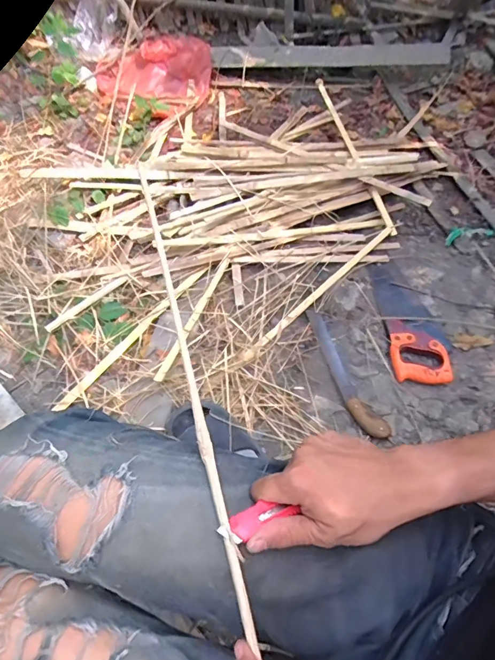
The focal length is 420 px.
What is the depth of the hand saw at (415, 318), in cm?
93.8
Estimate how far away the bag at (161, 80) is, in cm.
139.1
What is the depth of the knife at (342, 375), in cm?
89.5
